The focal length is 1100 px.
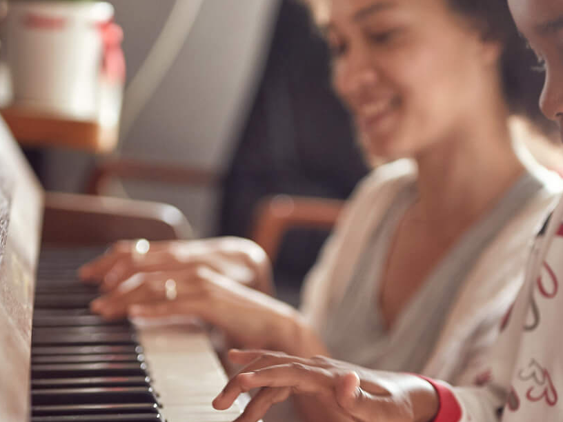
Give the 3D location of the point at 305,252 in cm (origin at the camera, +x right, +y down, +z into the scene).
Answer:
(6, 11, 299)

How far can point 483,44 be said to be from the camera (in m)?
1.50

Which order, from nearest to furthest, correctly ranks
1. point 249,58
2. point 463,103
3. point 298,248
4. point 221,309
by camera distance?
point 221,309, point 463,103, point 298,248, point 249,58

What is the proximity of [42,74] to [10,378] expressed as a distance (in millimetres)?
1405

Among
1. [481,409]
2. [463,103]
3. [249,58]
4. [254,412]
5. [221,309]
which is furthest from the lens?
[249,58]

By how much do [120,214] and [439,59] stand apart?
56 centimetres

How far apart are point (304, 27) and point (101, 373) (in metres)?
2.49

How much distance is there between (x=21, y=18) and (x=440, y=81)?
0.90 metres

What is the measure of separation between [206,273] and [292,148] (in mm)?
2046

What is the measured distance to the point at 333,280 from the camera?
1659mm

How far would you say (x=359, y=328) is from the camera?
59.4 inches

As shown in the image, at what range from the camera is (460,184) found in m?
1.49

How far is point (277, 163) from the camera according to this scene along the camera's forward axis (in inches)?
129

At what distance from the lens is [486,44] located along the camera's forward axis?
1.50 m

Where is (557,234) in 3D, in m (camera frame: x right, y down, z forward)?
(0.27, 0.02, 1.07)

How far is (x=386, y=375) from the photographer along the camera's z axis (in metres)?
0.98

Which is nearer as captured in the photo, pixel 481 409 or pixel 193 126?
pixel 481 409

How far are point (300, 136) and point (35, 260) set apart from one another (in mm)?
2073

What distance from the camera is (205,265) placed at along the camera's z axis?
139 cm

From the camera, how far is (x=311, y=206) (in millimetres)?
2791

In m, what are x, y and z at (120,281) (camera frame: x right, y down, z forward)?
(-0.19, 0.08, 1.27)

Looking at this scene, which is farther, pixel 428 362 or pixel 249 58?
pixel 249 58

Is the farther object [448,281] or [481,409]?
[448,281]
